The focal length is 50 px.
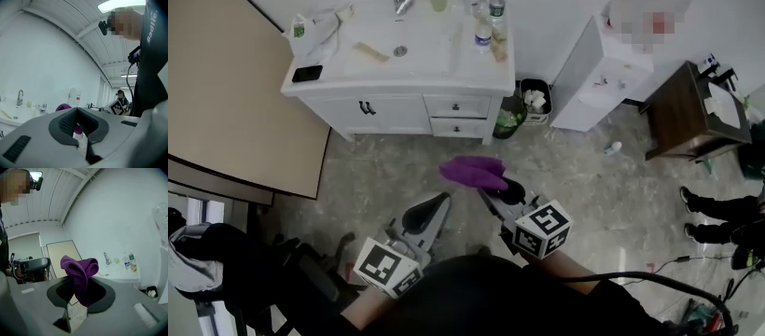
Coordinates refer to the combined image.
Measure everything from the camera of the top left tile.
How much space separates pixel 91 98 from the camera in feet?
6.550

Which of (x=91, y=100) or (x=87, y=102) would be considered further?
(x=91, y=100)

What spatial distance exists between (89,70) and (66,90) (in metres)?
1.254

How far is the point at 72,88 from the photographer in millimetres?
1129

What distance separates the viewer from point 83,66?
161.8 centimetres

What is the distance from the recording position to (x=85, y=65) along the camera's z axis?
1.679 meters

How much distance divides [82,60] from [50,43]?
108.8 centimetres

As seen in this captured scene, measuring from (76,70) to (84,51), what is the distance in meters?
0.892

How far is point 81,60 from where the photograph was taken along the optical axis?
1522 mm

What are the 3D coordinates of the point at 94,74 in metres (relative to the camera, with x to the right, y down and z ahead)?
(0.487, -0.407, 2.229)

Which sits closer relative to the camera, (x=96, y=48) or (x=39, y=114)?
(x=39, y=114)

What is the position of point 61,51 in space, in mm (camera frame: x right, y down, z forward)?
(-518, -785, 965)

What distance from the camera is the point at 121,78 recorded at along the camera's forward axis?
344.6cm

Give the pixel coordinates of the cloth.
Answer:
[64, 107]

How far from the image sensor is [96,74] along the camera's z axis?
2427mm

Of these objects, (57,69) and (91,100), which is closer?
(57,69)

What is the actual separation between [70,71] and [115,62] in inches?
88.01

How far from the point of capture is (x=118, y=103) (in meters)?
0.174
